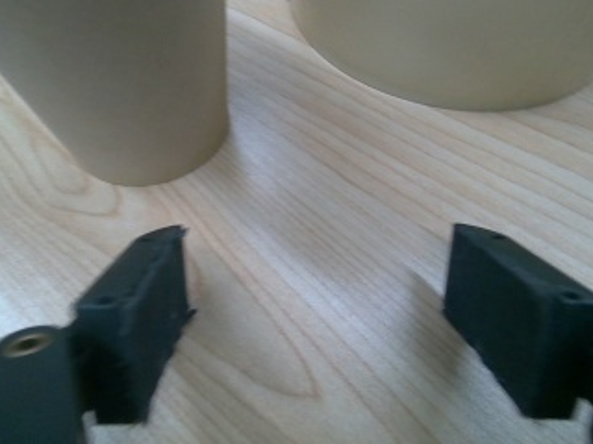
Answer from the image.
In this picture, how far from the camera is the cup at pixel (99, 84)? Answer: 8.6 cm
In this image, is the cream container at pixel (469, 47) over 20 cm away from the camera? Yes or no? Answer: no
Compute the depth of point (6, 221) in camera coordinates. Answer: 11.4 cm
